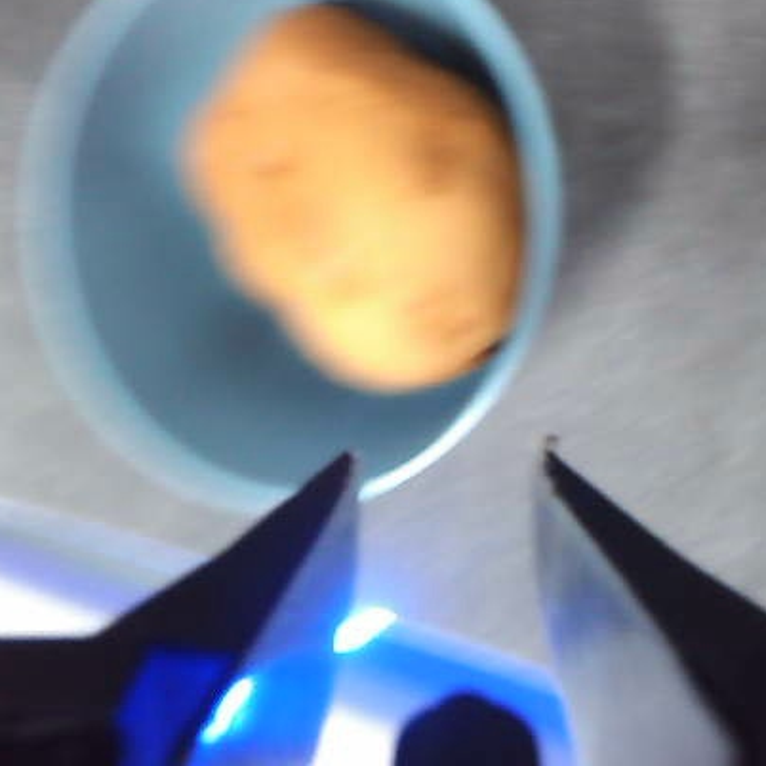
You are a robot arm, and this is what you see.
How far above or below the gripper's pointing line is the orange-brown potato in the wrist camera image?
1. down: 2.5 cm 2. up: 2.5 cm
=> 2
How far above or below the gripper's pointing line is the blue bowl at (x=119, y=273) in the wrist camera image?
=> Up: 0.2 cm.
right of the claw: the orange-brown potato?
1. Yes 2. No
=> 2
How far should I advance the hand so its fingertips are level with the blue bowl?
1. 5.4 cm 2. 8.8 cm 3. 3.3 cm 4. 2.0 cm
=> 2
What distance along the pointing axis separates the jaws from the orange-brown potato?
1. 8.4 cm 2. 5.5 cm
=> 2
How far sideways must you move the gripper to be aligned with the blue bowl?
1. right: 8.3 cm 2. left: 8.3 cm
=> 2
